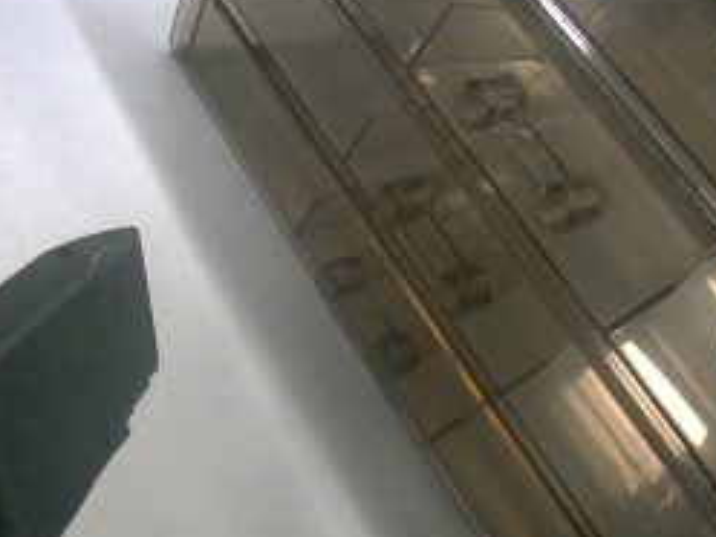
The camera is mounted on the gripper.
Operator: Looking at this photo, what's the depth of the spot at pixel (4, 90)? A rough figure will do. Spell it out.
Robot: One hundred seventy-eight millimetres.
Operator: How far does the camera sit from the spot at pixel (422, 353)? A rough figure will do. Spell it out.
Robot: One hundred sixty-one millimetres.
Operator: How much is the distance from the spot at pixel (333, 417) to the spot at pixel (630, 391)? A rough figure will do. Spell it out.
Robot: Seventy-seven millimetres.
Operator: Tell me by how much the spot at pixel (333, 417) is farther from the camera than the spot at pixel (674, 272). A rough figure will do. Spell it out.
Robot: Fifty-nine millimetres.
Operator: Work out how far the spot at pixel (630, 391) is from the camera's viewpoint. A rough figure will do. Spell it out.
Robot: One hundred twenty-one millimetres.
